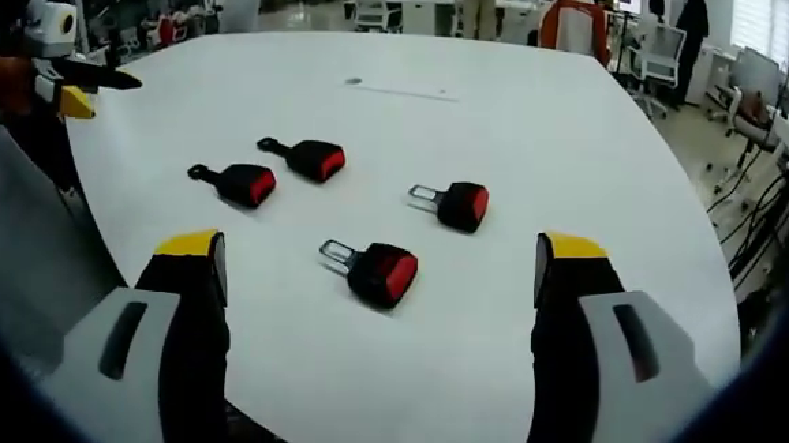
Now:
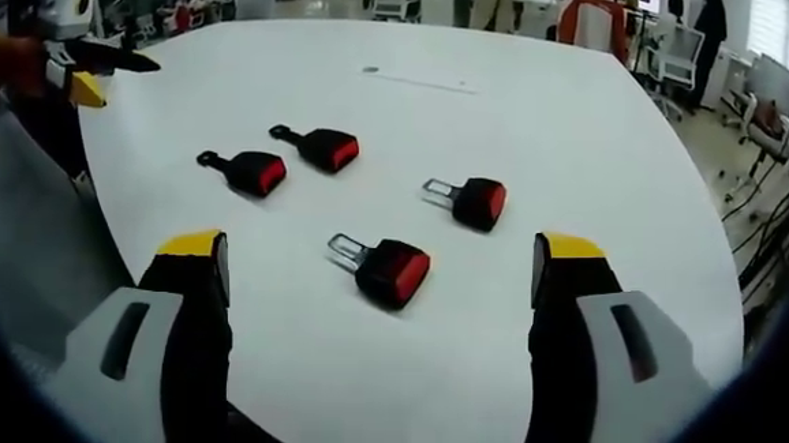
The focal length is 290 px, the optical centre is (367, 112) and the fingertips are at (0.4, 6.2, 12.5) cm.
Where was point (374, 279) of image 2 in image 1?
[367, 281]
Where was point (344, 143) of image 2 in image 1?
[331, 154]
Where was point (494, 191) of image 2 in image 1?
[477, 194]
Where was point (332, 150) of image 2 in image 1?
[319, 161]
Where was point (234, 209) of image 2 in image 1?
[225, 219]
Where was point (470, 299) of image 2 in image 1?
[458, 298]
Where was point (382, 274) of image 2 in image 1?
[374, 276]
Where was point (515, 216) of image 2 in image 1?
[498, 217]
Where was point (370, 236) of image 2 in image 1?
[360, 241]
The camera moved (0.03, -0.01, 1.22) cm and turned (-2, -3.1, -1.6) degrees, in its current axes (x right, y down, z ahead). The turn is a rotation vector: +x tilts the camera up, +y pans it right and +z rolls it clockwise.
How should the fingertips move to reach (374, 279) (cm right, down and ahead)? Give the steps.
In image 1: (367, 281)
Lens distortion: too large to triangulate
Depth ≈ 19.7 cm
Right of the camera ≈ 0.6 cm
Down from the camera ≈ 12.9 cm
Offset = (right, down, depth) − fingertips = (0.6, 12.9, 19.7) − (0.4, 6.2, 12.5) = (0.2, 6.7, 7.2) cm
Between the fingers? no
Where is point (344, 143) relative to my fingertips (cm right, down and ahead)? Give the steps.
In image 1: (331, 154)
Lens distortion: small
Corrected for the turn = (331, 154) rotated by (2, 3.1, 1.6) degrees = (346, 143)
Disparity in x = 346 − 344 = 2 px, too small to triangulate
Depth ≈ 37.0 cm
Right of the camera = (x − centre x) × depth ÷ focal length = (344 − 367) × 37.0 ÷ 290 = -2.9 cm
Down from the camera = (y − centre y) × depth ÷ focal length = (143 − 112) × 37.0 ÷ 290 = 4.0 cm
Offset = (right, down, depth) − fingertips = (-2.9, 4.0, 37.0) − (0.4, 6.2, 12.5) = (-3.3, -2.2, 24.5) cm
Between the fingers? no
